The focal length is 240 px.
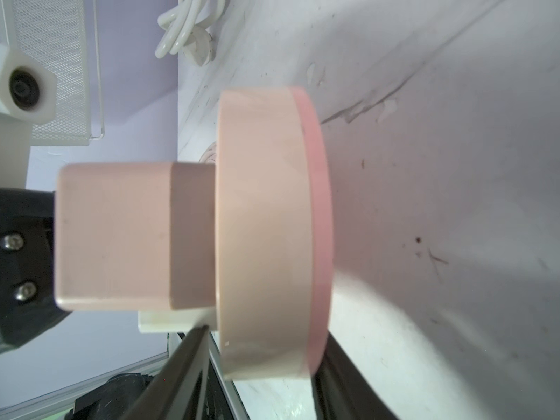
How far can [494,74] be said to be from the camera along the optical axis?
0.256ft

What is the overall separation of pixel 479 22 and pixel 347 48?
2.01 inches

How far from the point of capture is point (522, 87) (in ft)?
0.24

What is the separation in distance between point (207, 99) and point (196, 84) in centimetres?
5.3

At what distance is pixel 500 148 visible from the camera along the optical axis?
0.257 feet

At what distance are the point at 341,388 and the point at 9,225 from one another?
0.15 metres

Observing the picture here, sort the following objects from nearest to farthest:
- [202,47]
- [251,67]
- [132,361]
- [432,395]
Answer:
[432,395]
[251,67]
[202,47]
[132,361]

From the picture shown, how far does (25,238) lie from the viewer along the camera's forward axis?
9.9 centimetres

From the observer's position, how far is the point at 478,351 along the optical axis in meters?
0.09

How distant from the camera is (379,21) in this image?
104 millimetres

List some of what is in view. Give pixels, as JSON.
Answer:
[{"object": "socket", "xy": [264, 218]}, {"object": "plug", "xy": [126, 237]}]

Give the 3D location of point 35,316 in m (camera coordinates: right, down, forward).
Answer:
(-0.116, 0.047, 0.100)

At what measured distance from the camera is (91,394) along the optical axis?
24.8cm

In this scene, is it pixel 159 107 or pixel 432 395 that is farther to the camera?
pixel 159 107

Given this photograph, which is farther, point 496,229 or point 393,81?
point 393,81

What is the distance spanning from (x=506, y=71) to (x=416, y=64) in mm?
27

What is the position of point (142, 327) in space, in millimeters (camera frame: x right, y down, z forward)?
(-50, 40, 81)

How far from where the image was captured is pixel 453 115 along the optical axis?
3.42 inches
